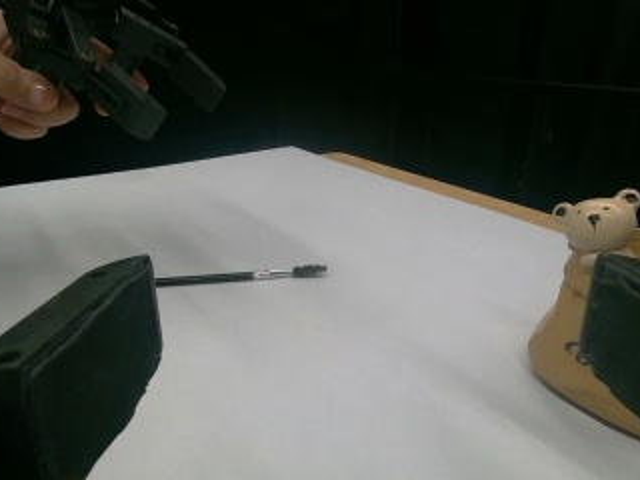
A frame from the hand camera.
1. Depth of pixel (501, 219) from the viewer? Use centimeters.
44.8 centimeters
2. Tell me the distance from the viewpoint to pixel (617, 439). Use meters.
0.197 meters
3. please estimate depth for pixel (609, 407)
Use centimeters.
19.6 centimeters
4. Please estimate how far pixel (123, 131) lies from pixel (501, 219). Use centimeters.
106.5 centimeters
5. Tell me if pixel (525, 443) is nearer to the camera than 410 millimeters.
Yes
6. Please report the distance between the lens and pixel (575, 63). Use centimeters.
166.2 centimeters
